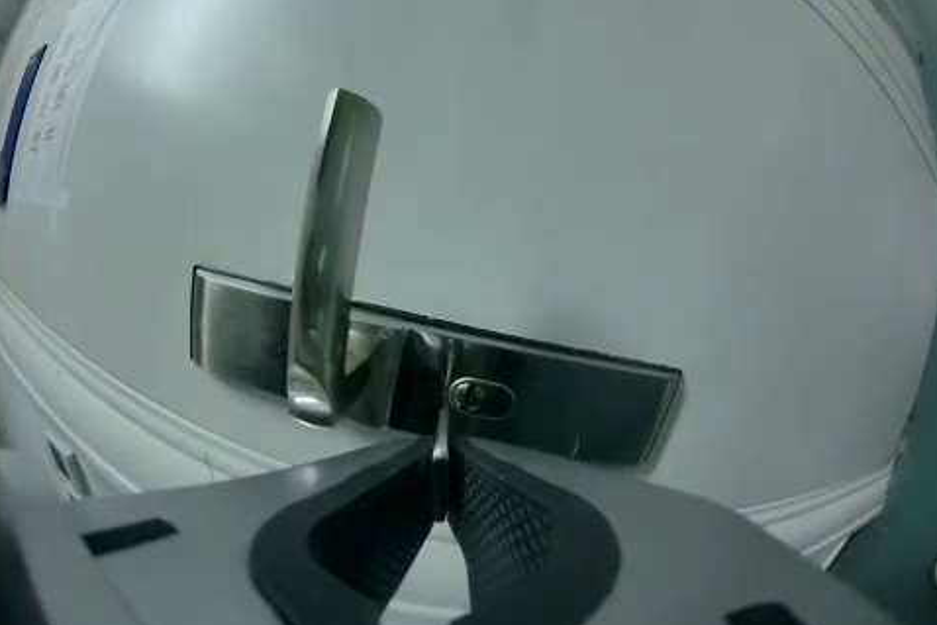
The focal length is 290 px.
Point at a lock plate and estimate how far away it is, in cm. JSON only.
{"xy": [606, 404], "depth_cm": 16.3}
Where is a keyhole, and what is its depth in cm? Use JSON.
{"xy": [479, 396], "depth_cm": 16.0}
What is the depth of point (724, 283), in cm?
16.1
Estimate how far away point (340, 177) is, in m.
0.097
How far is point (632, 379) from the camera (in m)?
0.162
